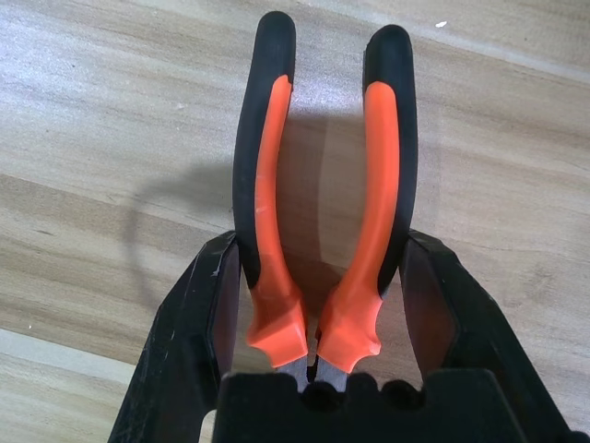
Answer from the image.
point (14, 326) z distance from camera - 0.13 m
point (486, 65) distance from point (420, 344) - 0.09 m
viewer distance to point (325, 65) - 0.12 m
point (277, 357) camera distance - 0.11 m
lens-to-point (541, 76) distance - 0.11 m
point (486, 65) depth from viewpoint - 0.11 m
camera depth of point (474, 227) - 0.12 m
